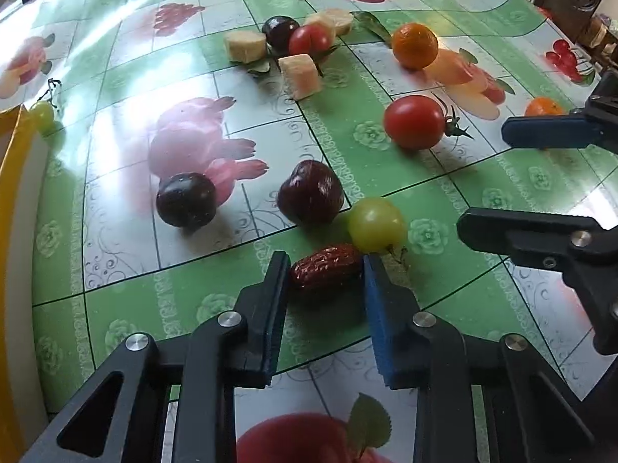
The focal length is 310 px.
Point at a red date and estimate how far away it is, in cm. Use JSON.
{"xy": [338, 263], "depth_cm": 11.4}
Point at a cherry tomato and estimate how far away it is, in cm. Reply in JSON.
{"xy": [413, 118], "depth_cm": 15.5}
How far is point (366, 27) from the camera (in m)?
0.25
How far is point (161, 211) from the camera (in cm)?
12.4
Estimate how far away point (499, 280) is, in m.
0.13
